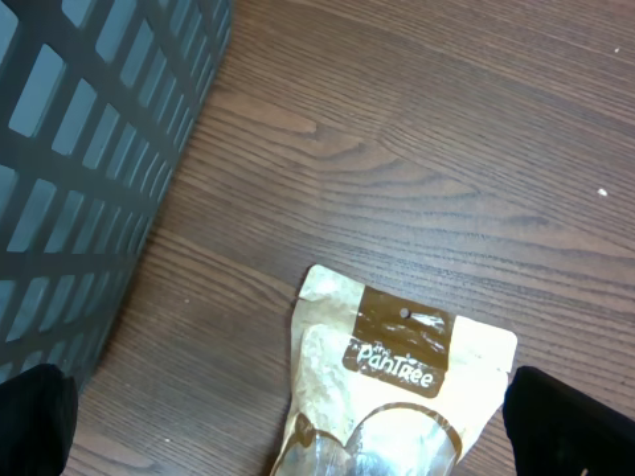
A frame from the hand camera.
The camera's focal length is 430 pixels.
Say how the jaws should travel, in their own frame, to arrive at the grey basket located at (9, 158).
Left: 3.0 in; up: 1.5 in; forward: 2.0 in
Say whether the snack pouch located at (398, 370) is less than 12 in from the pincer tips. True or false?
True
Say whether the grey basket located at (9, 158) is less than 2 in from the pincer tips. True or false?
False
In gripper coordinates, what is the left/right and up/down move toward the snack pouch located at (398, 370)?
Right: 3.4 in; down: 5.6 in
